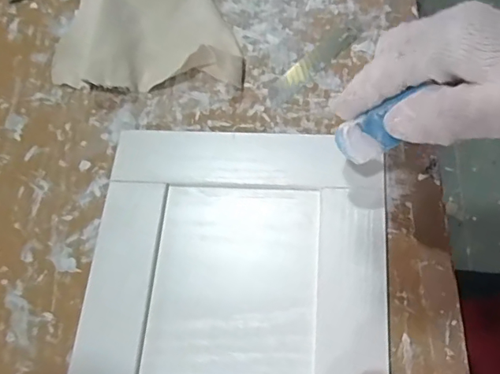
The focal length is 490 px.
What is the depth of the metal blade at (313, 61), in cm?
36.2
